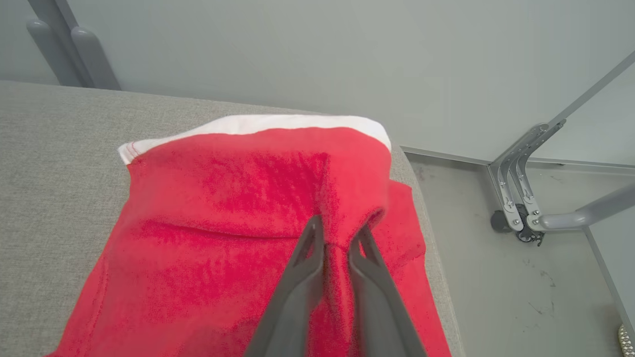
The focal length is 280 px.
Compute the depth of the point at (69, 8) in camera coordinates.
I'd estimate 47.3 cm.
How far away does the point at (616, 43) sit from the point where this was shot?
Around 48.7 cm.
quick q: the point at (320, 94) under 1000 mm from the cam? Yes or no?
Yes.
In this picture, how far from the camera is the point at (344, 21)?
The point at (344, 21) sits about 50.5 cm away.
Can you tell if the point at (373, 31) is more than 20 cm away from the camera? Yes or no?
Yes.
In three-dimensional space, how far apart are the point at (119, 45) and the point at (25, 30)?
Around 15.9 cm.
